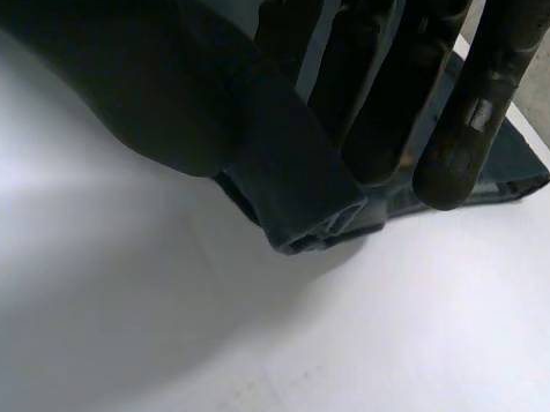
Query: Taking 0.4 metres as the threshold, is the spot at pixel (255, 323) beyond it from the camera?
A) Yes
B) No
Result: B) No
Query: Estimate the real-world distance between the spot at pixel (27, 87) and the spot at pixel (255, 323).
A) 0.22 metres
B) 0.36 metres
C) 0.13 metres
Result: C) 0.13 metres
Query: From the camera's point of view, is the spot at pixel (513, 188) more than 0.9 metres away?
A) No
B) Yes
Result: A) No
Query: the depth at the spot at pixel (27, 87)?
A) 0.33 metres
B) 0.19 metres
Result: B) 0.19 metres
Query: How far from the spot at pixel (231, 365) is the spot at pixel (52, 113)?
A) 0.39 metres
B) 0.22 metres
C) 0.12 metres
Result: C) 0.12 metres
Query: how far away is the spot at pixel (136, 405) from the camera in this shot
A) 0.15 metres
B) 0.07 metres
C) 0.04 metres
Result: A) 0.15 metres
